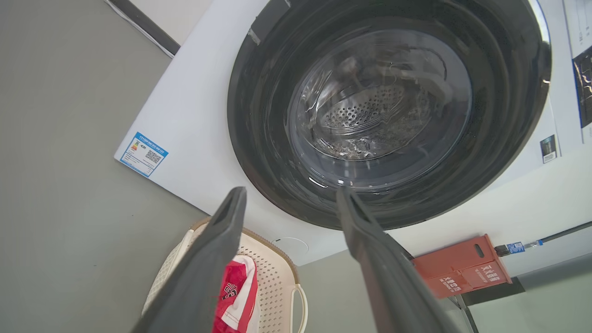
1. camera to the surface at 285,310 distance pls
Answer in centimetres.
The surface at 285,310 sits about 53 centimetres away.
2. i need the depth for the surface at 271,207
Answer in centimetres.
Its depth is about 58 centimetres.
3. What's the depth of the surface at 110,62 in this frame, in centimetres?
Approximately 65 centimetres.
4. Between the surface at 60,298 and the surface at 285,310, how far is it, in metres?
That's roughly 0.42 metres.
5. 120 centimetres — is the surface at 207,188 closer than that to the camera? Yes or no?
Yes.
